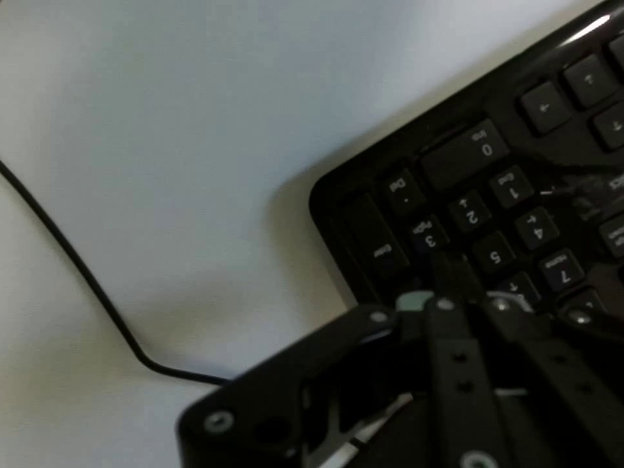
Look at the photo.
How much farther from the camera is the spot at pixel (x=285, y=87) than the spot at pixel (x=530, y=116)? -> 36 mm
distance from camera to the spot at pixel (x=132, y=149)? -> 232 mm
120 mm — is the spot at pixel (x=143, y=233) closer than that to the camera? Yes or no? -> No
What's the range from the camera to the spot at pixel (x=297, y=210)? -> 221 mm
